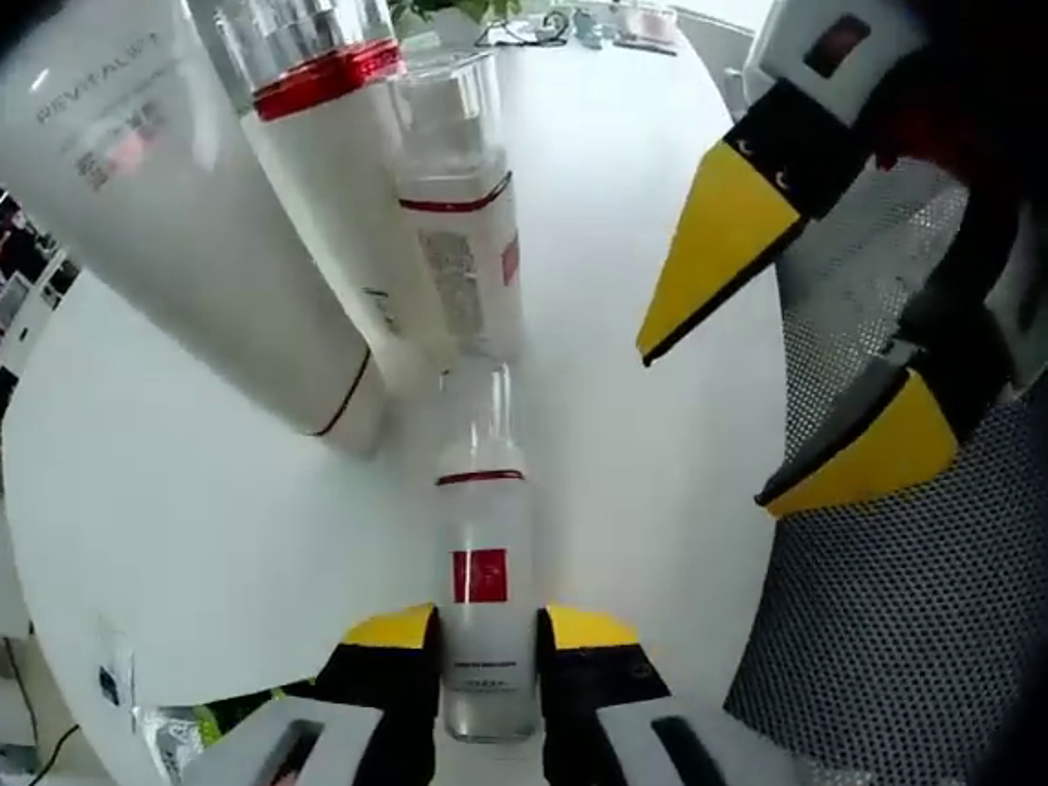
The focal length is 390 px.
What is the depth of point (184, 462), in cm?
16.9
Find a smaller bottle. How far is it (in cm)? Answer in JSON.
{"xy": [488, 603], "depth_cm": 10.1}
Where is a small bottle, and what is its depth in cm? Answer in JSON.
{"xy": [455, 185], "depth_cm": 8.4}
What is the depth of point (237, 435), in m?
0.170
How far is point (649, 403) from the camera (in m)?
0.148
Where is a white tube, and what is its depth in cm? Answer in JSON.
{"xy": [207, 242], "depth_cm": 6.0}
